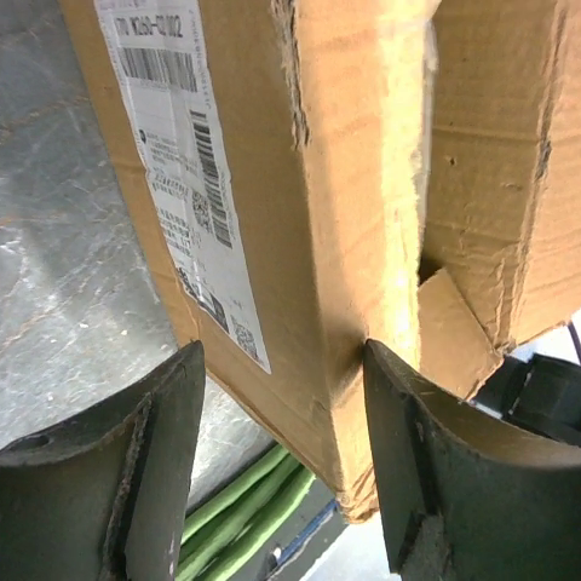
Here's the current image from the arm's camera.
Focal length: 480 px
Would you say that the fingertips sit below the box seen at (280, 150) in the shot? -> Yes.
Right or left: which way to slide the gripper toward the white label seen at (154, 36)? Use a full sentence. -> With respect to the fingers, the white label seen at (154, 36) is located on the left.
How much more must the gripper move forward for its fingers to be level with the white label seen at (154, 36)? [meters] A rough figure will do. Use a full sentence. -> The along-axis distance from the fingertips to the white label seen at (154, 36) works out to 0.05 meters.
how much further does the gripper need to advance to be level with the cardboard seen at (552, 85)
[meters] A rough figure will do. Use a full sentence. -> Moving straight along its axis, the tool tip reaches the level of the cardboard seen at (552, 85) after 0.08 meters.
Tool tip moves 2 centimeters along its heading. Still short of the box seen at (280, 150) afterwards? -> no
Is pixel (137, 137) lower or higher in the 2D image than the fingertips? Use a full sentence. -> Pixel (137, 137) is higher in the 2D image.
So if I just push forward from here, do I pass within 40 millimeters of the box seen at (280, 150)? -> no
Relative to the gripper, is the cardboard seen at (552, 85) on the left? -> no
